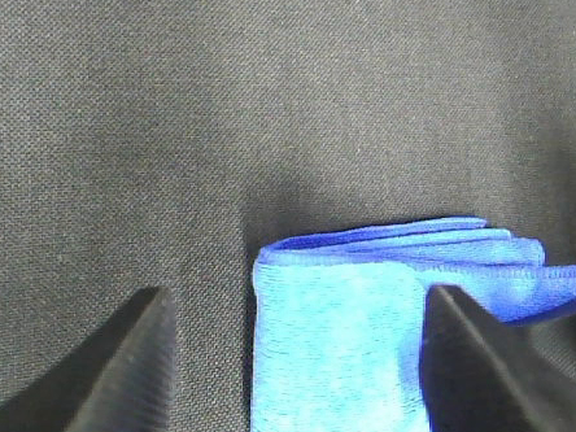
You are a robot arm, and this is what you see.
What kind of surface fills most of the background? Dark grey woven fabric.
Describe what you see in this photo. A bright blue cloth lies folded on a dark grey woven surface, with part of it running out of view. Two blurry dark shapes, probably the gripper's fingers, show at the bottom of the photo. The rest of the surface in view looks empty.
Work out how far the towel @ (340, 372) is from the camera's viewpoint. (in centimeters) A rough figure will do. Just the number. 29
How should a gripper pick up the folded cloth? Pinch a folded edge gently.
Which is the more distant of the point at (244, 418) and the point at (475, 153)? point at (475, 153)
